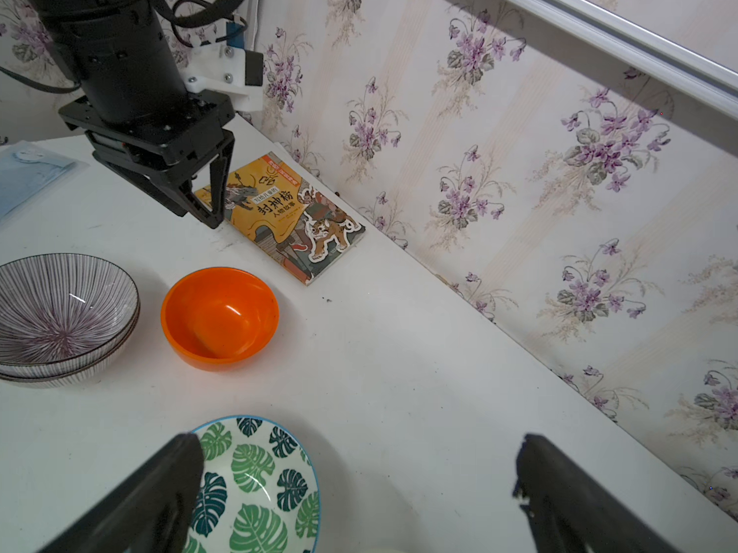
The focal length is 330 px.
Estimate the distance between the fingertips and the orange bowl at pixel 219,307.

32.8 cm

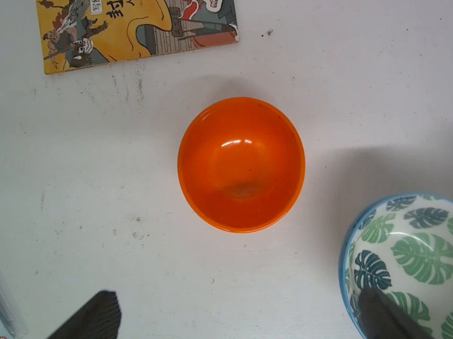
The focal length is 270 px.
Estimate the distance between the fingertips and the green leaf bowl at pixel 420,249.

22.9 cm

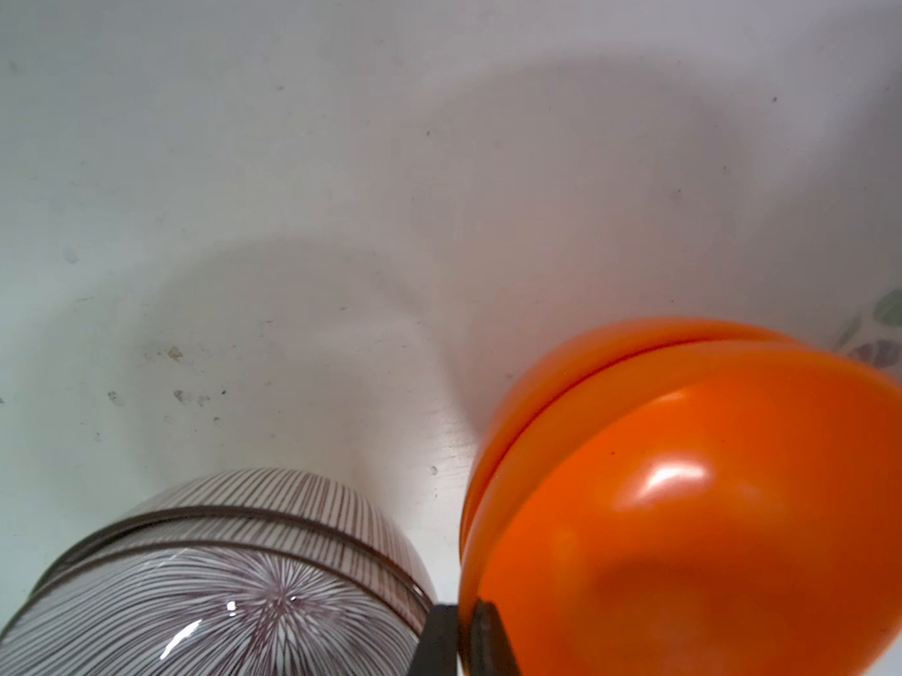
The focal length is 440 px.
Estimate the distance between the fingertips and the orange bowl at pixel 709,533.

8.3 cm

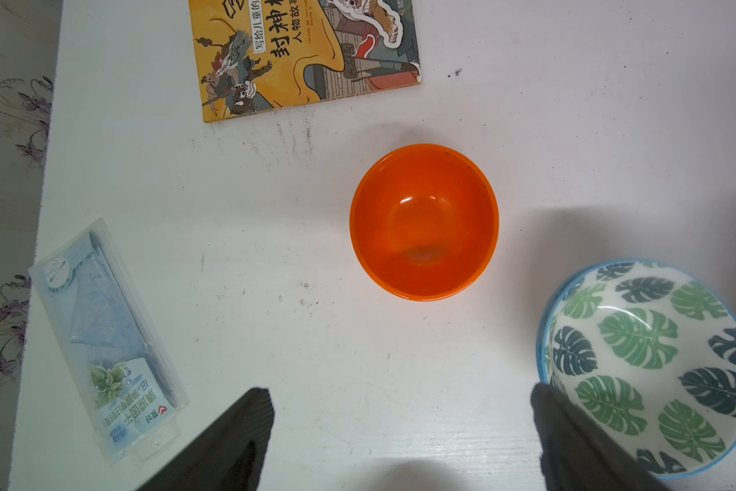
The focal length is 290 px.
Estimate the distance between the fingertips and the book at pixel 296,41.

33.2 cm

